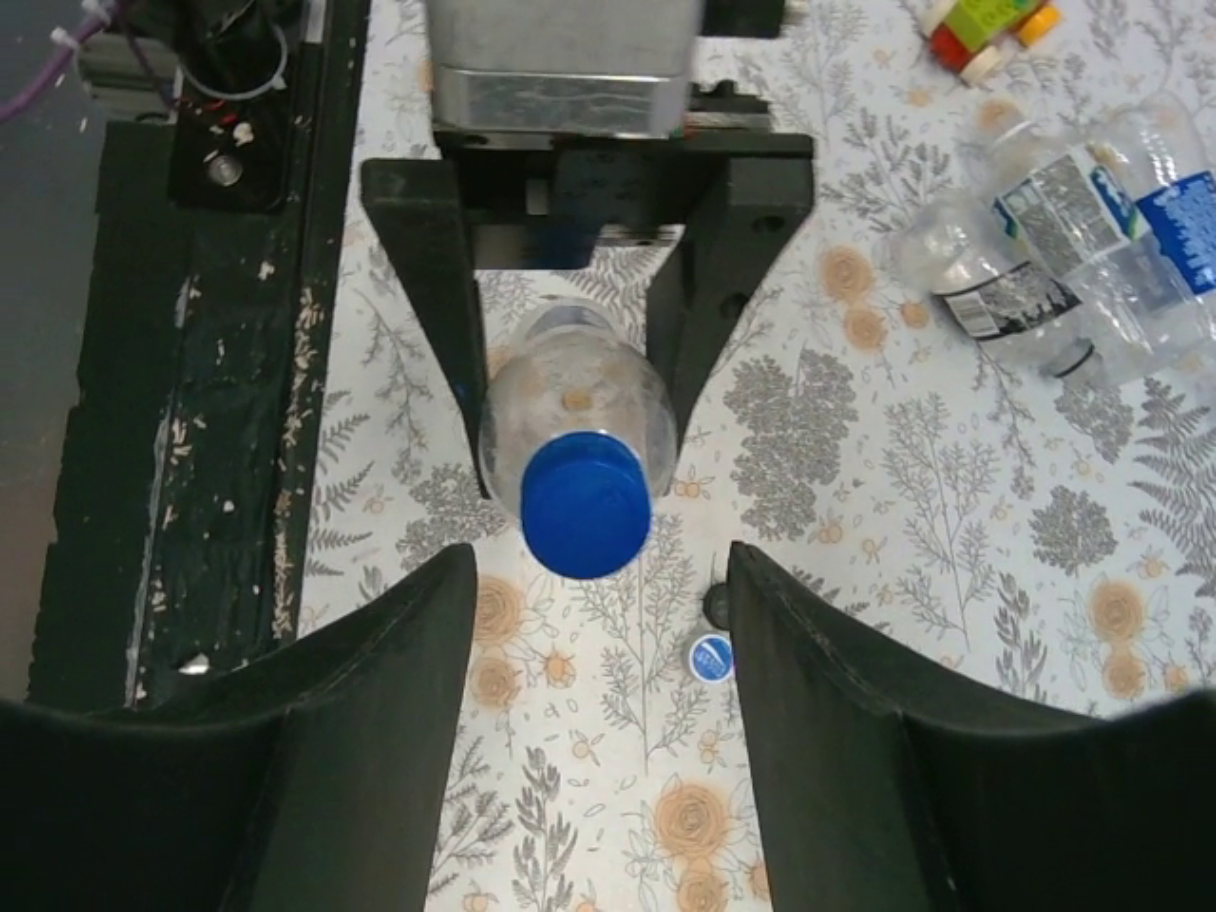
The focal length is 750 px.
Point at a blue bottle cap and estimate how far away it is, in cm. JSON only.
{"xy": [584, 498], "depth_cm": 16.4}
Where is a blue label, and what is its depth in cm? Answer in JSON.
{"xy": [1180, 213], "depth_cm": 48.7}
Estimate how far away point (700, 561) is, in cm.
46.4
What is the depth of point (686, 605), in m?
0.46
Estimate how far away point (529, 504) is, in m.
0.16
